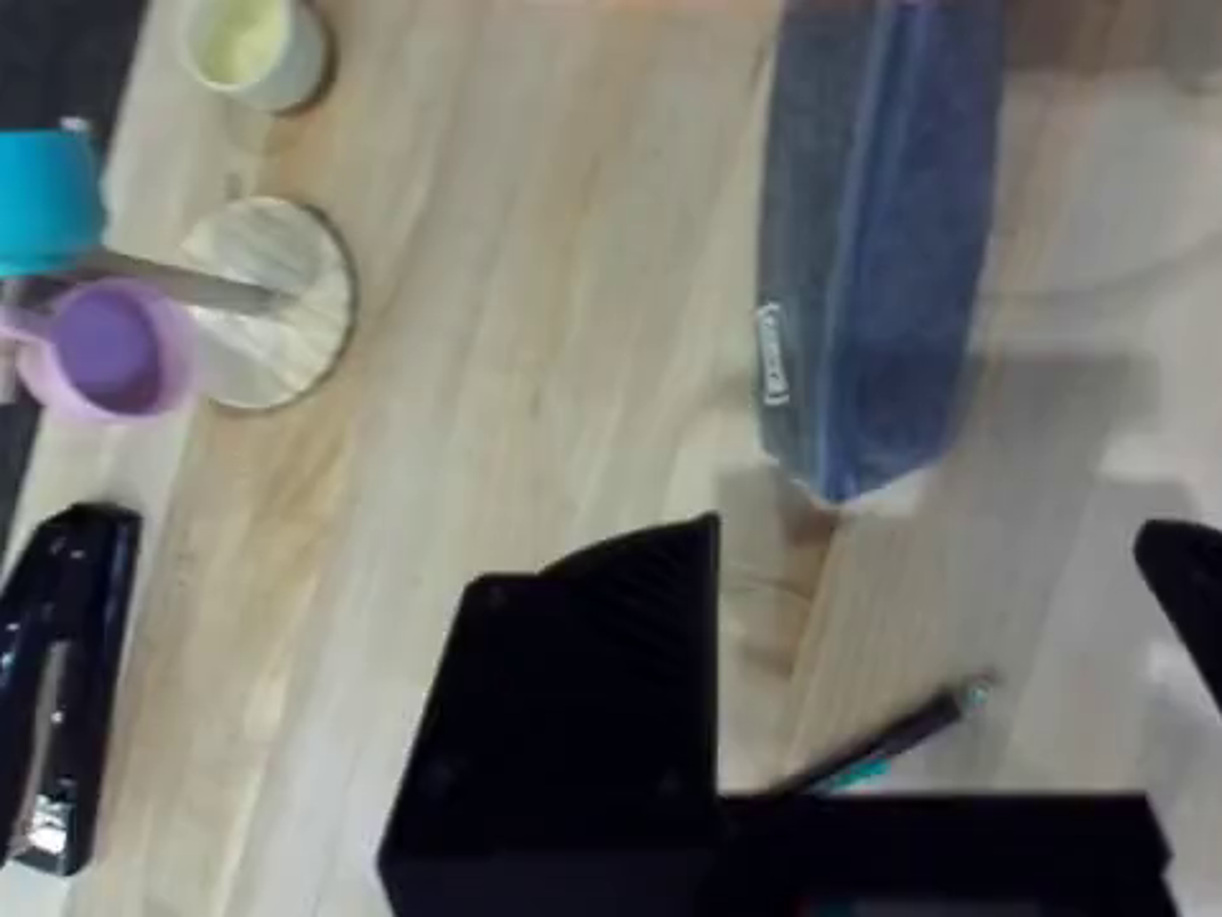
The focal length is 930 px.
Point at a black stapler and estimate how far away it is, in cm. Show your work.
Position in the image: (29, 676)
Edge pixels: (8, 861), (64, 511)
Size in the image = sqrt((64 - 8)^2 + (861 - 511)^2) = 354 px
Real size: about 17.0 cm
Distance from the camera = focal length * real size / size in the image = 930 * 17.0 / 354 = 44.7 cm
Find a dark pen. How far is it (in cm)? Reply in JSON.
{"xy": [894, 739], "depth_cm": 37.8}
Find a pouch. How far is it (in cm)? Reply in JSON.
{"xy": [877, 243], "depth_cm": 29.9}
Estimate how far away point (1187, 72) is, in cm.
36.1
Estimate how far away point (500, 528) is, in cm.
42.3
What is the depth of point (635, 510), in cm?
40.9
